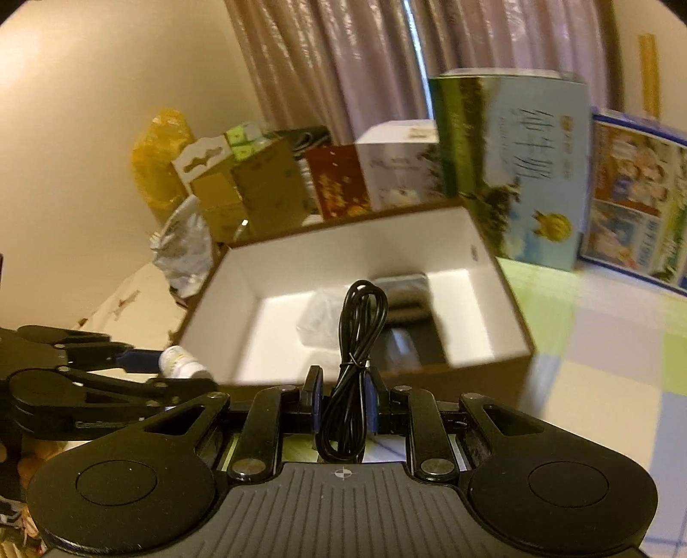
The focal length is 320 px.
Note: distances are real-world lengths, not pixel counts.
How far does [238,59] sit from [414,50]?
3.652 feet

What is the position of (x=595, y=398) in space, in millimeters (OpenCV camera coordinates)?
(270, 108, 251)

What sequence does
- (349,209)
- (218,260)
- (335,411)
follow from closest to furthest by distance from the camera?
(335,411) → (218,260) → (349,209)

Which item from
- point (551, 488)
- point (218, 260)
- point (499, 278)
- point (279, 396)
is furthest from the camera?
point (218, 260)

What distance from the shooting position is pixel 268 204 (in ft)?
4.024

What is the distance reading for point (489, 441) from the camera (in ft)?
0.207

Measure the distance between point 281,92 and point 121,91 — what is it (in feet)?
2.979

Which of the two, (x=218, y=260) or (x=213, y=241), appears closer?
(x=218, y=260)

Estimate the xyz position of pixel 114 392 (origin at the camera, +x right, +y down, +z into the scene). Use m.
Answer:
(-0.122, 0.051, 0.134)

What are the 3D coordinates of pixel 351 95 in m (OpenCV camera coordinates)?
(0.039, -0.950, 1.303)

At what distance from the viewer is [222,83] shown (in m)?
1.478

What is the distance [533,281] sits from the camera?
398 millimetres

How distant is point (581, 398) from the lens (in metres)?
0.259

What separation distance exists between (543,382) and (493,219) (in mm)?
237

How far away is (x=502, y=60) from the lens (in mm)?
845

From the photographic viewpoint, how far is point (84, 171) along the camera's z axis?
3.489 feet

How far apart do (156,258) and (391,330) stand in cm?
103.7

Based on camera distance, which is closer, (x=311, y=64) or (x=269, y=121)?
(x=311, y=64)

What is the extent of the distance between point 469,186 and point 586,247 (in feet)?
0.676

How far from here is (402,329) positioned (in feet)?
1.122

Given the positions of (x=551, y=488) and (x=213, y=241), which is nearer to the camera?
(x=551, y=488)

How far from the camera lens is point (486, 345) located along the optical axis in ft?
1.141

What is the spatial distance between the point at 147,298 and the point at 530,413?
4.679ft
